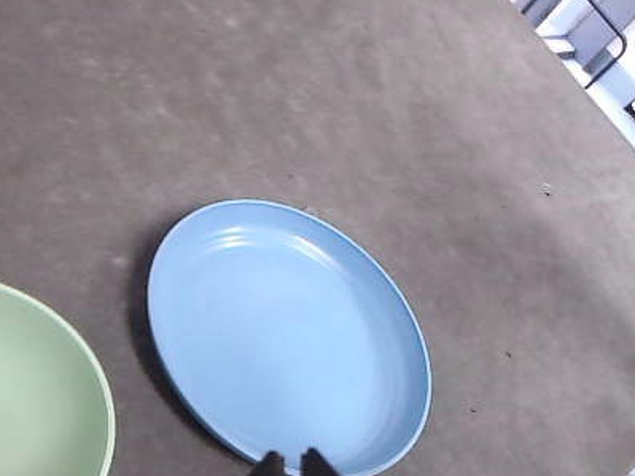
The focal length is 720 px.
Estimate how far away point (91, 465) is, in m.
0.328
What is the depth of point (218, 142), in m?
0.552
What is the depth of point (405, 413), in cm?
46.7
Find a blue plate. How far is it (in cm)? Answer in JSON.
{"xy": [290, 341], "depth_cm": 46.8}
